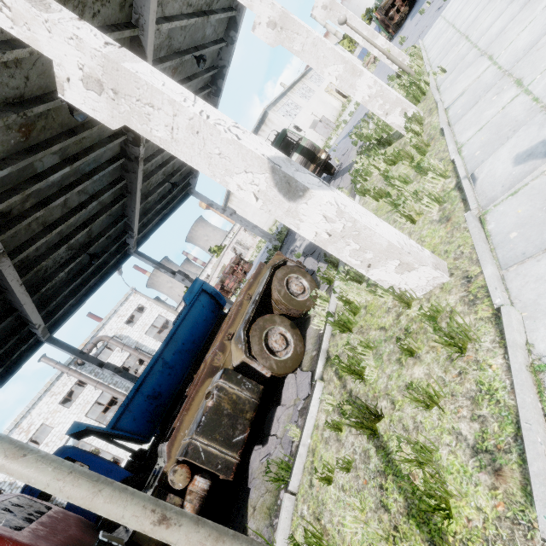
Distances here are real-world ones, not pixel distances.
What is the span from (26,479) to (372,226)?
3153 mm

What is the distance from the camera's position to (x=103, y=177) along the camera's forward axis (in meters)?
11.0

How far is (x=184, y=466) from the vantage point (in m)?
4.21

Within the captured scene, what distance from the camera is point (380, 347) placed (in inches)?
144

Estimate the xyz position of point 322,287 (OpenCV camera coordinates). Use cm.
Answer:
(125, 36, 697)

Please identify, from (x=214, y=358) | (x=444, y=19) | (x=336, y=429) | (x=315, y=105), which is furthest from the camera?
(x=315, y=105)

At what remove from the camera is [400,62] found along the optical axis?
31.7 feet

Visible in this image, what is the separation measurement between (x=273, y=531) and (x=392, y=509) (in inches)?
83.7

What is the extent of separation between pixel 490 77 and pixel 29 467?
754 centimetres

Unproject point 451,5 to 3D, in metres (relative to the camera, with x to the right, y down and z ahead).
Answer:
(7.35, -11.00, 11.23)

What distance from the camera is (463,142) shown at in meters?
4.54

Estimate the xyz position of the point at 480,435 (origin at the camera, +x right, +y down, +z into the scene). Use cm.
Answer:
(156, 122, 205)

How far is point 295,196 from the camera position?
3.04 m

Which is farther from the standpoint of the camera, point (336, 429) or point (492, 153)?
point (492, 153)

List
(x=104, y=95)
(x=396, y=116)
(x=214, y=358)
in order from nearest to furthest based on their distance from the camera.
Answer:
(x=104, y=95) → (x=214, y=358) → (x=396, y=116)

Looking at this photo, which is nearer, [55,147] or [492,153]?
[492,153]

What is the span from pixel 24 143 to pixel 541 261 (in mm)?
10306

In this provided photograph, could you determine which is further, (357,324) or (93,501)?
(357,324)

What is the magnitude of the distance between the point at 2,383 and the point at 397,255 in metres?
15.3

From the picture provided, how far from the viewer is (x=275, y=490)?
372 centimetres

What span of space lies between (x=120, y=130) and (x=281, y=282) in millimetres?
8952

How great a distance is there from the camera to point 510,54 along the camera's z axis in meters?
4.71

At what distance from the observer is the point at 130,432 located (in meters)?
7.88
